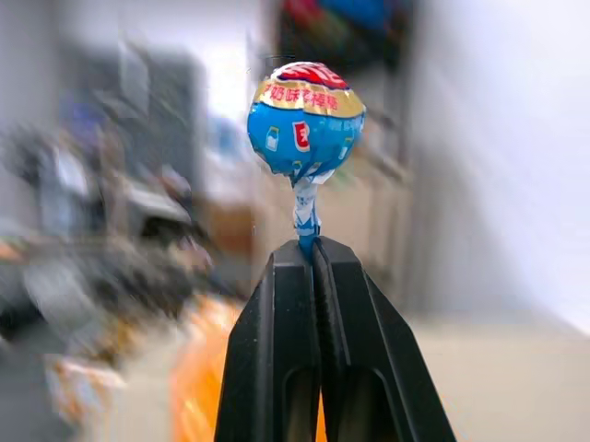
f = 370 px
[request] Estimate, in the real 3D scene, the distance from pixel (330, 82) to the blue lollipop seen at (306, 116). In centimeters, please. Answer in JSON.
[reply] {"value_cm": 1.9}
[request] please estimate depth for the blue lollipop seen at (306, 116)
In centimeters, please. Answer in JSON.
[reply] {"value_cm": 9.5}
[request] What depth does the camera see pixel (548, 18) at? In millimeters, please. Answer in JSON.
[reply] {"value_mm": 776}
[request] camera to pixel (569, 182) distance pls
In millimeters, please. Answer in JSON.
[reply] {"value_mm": 759}
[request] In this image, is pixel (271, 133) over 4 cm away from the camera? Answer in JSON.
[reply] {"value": true}
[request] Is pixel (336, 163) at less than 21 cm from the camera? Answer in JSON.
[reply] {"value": true}
